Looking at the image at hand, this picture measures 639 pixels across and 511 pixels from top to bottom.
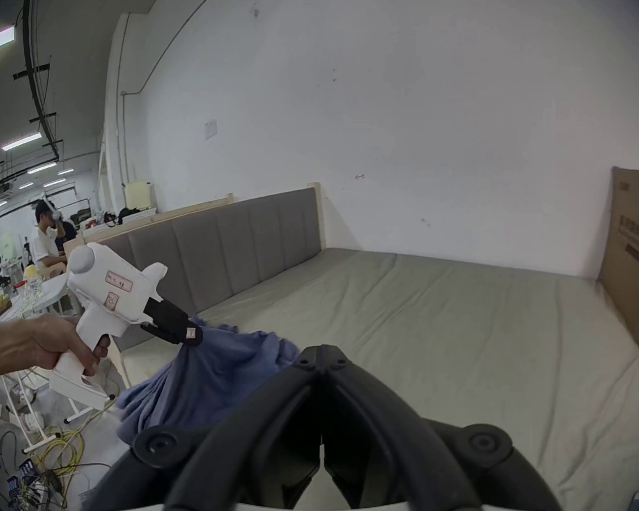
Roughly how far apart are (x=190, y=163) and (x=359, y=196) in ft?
6.437

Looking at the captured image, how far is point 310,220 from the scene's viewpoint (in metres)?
1.242

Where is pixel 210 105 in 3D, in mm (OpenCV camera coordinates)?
(-969, -1334, 1654)

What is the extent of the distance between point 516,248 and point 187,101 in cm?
299.0

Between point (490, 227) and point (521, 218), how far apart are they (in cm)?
15.0

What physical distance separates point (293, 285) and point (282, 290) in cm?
5.6

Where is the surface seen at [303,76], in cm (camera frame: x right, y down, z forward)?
(-9.4, -104.3, 109.4)

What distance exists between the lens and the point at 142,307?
23.9 centimetres

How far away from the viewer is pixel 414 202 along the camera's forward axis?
101.8 centimetres

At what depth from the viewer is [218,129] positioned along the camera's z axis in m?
1.674

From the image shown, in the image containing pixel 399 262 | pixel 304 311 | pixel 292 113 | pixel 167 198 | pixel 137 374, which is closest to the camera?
pixel 137 374

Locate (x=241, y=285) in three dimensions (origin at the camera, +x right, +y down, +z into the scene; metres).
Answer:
(-0.321, 0.122, 0.924)

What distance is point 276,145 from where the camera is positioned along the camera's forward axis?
54.19 inches

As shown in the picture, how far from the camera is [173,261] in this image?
2.244 ft

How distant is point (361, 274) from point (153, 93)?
3.996m

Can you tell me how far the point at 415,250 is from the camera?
1.086m

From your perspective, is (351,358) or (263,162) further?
(263,162)

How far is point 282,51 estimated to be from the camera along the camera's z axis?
109.3 centimetres

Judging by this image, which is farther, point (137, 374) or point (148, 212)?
point (148, 212)

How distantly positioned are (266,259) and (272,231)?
5.05 inches

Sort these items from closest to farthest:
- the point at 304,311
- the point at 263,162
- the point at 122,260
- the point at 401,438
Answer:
the point at 401,438
the point at 122,260
the point at 304,311
the point at 263,162

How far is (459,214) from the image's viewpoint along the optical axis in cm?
90.5

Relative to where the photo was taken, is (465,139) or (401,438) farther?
(465,139)
